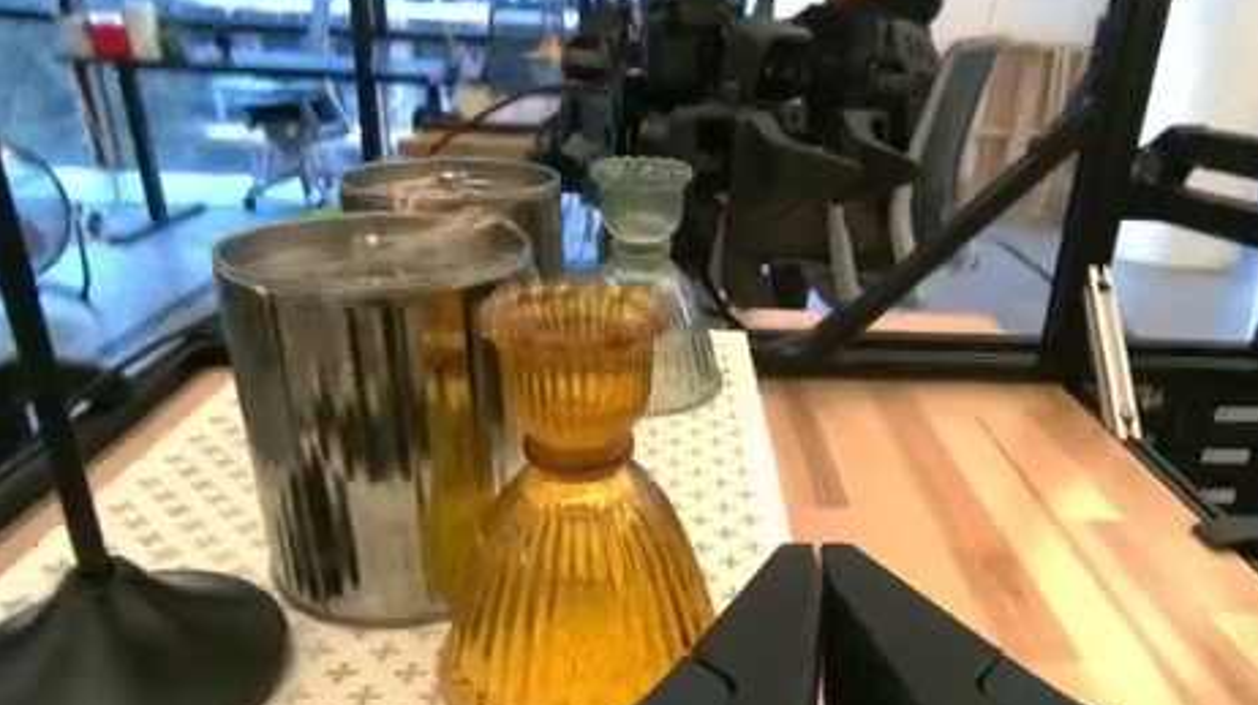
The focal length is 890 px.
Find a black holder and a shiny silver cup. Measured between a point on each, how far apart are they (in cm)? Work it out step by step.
Black holder: pixel (132, 668), depth ≈ 19.5 cm
Shiny silver cup: pixel (382, 442), depth ≈ 21.3 cm
Gap in the image plane ≈ 7.0 cm
Depth gap = 21.3 - 19.5 = 1.8 cm
Total distance = sqrt(gap in the image plane^2 + depth gap^2) = sqrt(7.0^2 + 1.8^2) = 7.2 cm
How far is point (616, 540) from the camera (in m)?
0.200
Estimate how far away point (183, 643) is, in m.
0.204
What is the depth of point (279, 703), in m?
0.213
